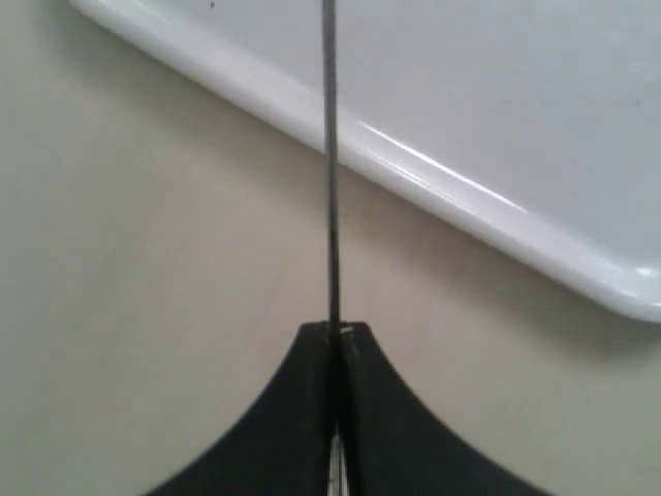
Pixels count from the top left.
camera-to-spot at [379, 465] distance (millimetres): 64
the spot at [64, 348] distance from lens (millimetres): 180
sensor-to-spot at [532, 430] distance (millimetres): 172
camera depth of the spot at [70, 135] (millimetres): 183
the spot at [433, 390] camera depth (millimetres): 174
